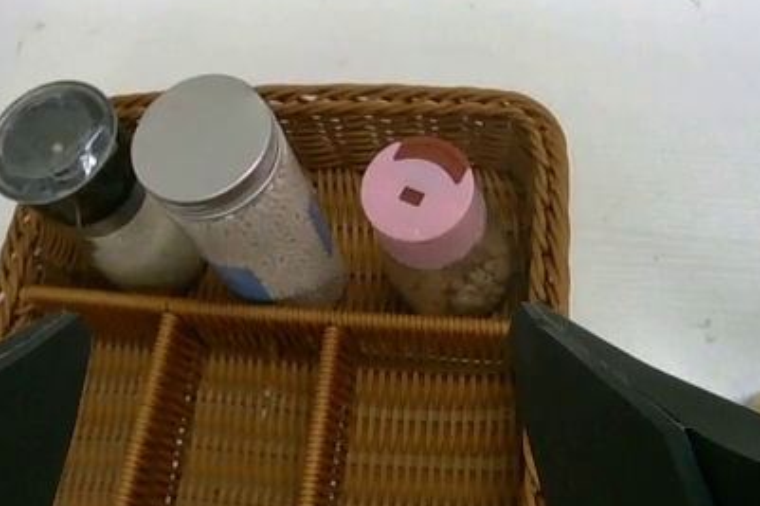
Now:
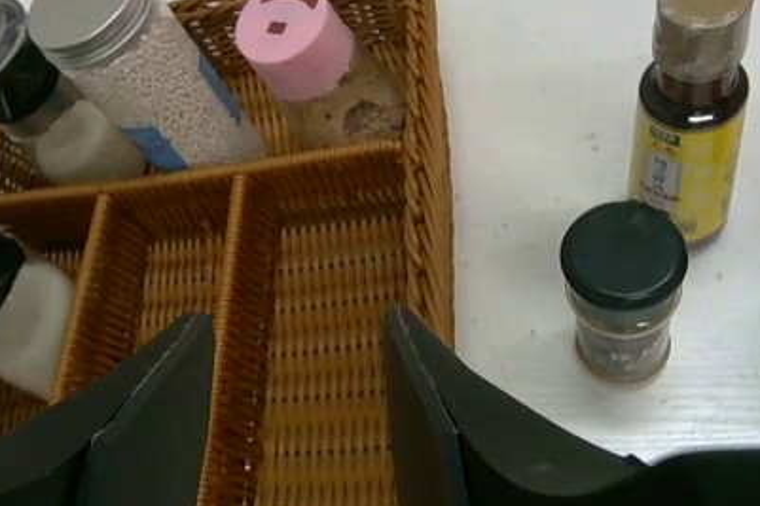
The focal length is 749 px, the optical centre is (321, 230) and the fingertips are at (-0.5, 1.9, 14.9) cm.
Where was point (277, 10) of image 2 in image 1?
[413, 173]
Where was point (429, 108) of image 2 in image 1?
[557, 291]
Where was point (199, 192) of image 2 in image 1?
[280, 327]
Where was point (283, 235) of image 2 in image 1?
[359, 375]
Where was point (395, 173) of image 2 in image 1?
[501, 347]
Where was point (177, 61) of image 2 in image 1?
[292, 209]
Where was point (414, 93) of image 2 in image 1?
[539, 267]
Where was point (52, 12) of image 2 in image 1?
[167, 151]
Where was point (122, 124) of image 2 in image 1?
[214, 262]
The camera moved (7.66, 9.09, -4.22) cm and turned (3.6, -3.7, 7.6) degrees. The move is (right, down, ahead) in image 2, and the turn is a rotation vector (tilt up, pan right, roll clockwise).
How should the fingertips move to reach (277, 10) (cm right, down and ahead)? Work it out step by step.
Match in image 1: (413, 173)
Lens distortion: small
With the camera's turn undone = (413, 173) rotated by (-3.6, 3.7, -7.6) degrees = (457, 205)
Disparity in y = 205 - 10 = 195 px
Pixels from centre = 205 - 230 = -25 px
Depth = (focal length * move down - pixels from centre * move ahead) / disparity = (749 * 9.09 - (-25) * (-4.22)) / 195 = (6808.41 - 105.5) / 195 = 6702.91 / 195 = 34.4 cm
Right of the camera = (x - centre x) * depth / focal length = (277 - 321) * 34.4 / 749 = -2.0 cm
Down from the camera = (y - centre y) * depth / focal length = (10 - 230) * 34.4 / 749 = -10.1 cm
Offset = (right, down, depth) - fingertips = (-2.0, -10.1, 34.4) - (-0.5, 1.9, 14.9) = (-1.5, -12.0, 19.5) cm
If I closed now, would that point be between the fingertips? no
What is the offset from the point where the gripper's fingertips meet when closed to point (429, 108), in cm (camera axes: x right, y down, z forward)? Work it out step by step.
Match in image 1: (557, 291)
Lens distortion: small
With the camera's turn undone = (557, 291) rotated by (-3.6, 3.7, -7.6) degrees = (622, 304)
Disparity in y = 304 - 108 = 196 px
Pixels from centre = 304 - 230 = 74 px
Depth = (focal length * move down - pixels from centre * move ahead) / disparity = (749 * 9.09 - 74 * (-4.22)) / 196 = (6808.41 - (-312.28)) / 196 = 7120.69 / 196 = 36.3 cm
Right of the camera = (x - centre x) * depth / focal length = (429 - 321) * 36.3 / 749 = 5.2 cm
Down from the camera = (y - centre y) * depth / focal length = (108 - 230) * 36.3 / 749 = -5.9 cm
Offset = (right, down, depth) - fingertips = (5.2, -5.9, 36.3) - (-0.5, 1.9, 14.9) = (5.7, -7.8, 21.4) cm
If I closed now, would that point be between the fingertips? no
